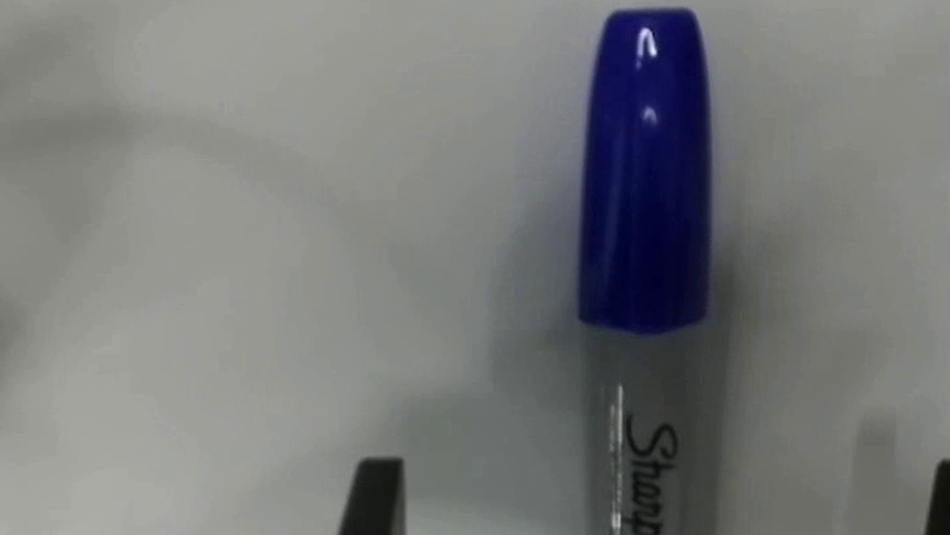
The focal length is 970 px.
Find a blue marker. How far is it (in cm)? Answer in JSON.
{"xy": [646, 135], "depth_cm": 14.3}
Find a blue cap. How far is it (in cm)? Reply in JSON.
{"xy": [646, 228], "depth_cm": 14.7}
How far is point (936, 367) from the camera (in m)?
0.175
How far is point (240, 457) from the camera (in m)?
0.182
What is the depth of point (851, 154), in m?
0.161
